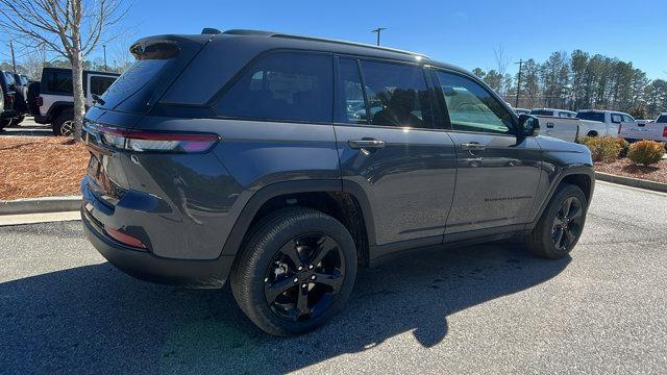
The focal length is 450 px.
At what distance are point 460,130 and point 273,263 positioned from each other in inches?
70.7

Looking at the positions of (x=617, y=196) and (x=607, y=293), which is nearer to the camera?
(x=607, y=293)

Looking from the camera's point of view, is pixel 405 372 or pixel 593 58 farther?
pixel 593 58

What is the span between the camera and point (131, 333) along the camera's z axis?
2.82 metres

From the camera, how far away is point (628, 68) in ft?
245

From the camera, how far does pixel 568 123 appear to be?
14.6 metres

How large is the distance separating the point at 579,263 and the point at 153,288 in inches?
157

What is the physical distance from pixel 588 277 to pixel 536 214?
2.39ft

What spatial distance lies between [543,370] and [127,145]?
2672 millimetres

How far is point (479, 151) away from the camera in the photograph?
3.51 metres

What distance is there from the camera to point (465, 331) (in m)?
3.03

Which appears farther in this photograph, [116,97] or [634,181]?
[634,181]

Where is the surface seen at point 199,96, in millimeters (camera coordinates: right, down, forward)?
(-730, -497, 2434)

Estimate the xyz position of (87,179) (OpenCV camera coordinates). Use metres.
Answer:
(-1.68, -0.05, 3.05)

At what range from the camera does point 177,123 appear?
2.34m

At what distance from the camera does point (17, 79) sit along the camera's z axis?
1614cm

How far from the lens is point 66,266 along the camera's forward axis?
3830 mm

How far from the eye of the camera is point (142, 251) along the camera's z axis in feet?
7.95

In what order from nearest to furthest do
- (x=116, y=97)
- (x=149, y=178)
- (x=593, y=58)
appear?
(x=149, y=178)
(x=116, y=97)
(x=593, y=58)

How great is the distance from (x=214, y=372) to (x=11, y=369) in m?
1.09

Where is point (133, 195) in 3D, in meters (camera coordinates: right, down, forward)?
(-1.07, 0.04, 2.38)

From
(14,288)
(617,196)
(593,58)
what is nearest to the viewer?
(14,288)

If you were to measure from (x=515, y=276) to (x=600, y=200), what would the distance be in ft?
15.4
